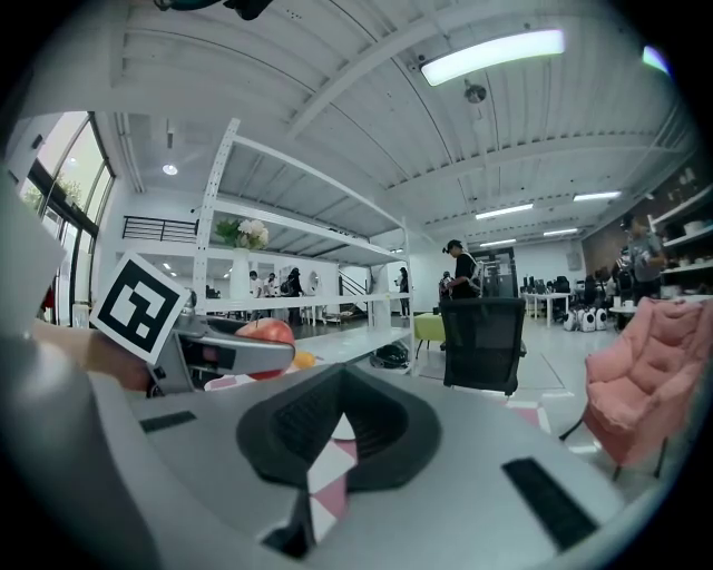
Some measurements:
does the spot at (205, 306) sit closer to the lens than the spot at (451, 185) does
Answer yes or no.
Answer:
yes
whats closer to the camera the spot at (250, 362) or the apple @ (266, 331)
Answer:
the spot at (250, 362)
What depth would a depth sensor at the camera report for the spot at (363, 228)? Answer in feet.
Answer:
6.7 feet
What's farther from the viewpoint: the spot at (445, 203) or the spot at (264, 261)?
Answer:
the spot at (264, 261)
